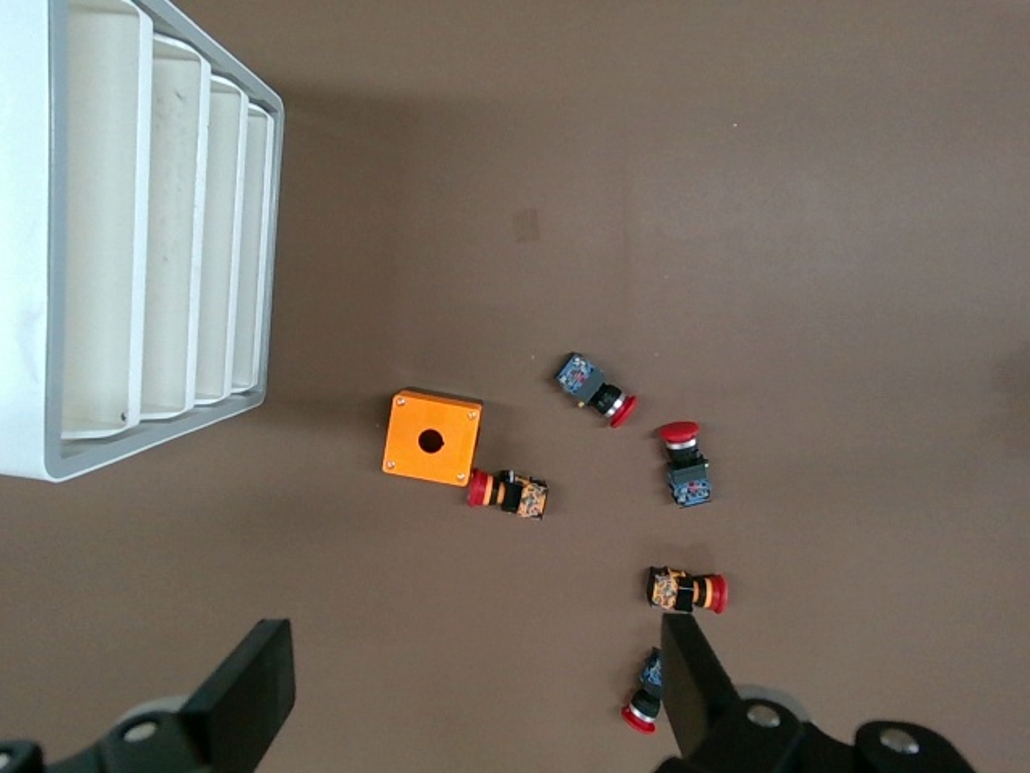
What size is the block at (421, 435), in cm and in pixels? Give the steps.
Real size ≈ 7.7 cm
Endpoints: (389, 430), (475, 444)
Size in pixels = √((475 - 389)² + (444 - 430)²) = 87 px
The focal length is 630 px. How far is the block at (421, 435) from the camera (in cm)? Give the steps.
Depth = focal length · real size / size in pixels = 630 · 7.7 / 87 = 55.8 cm
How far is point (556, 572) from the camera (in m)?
0.637
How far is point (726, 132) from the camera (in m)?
0.578
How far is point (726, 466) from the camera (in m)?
0.624
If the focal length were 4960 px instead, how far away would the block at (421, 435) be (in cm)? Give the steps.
Depth = focal length · real size / size in pixels = 4960 · 7.7 / 87 = 439.0 cm
